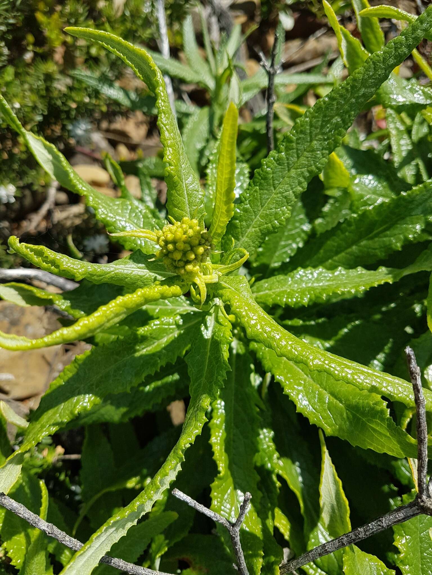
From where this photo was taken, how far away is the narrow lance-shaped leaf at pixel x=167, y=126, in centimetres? Roughly 25.1 cm from the viewpoint.
